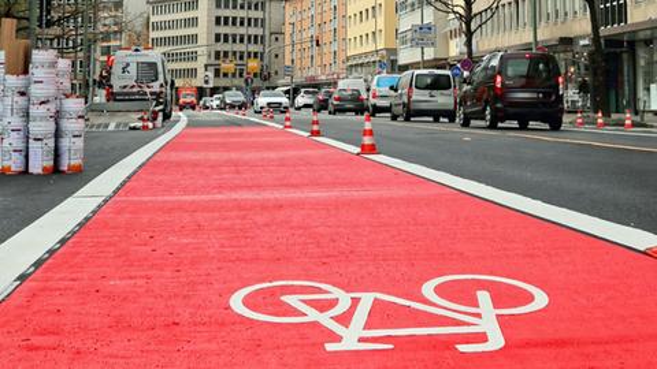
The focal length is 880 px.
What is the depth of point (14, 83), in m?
11.62
